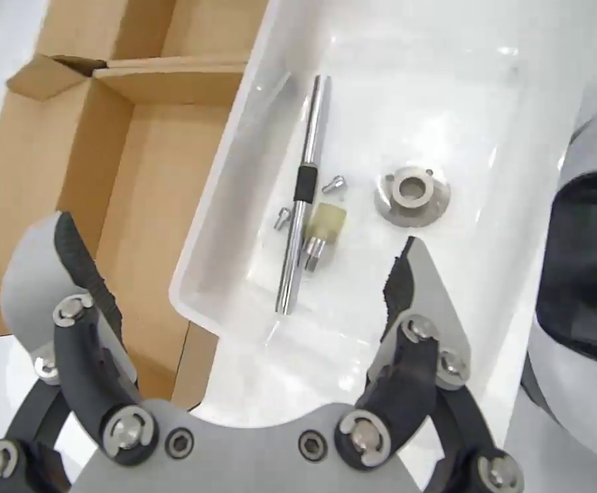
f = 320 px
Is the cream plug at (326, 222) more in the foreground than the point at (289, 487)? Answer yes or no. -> No
